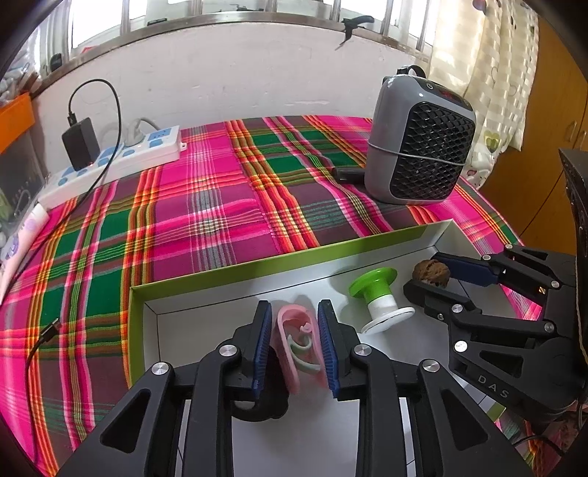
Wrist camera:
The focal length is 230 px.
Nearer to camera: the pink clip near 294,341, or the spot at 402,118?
pink clip near 294,341
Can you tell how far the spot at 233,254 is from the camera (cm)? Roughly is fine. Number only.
16
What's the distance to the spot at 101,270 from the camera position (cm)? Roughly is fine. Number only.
14
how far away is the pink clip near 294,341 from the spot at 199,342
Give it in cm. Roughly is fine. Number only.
6
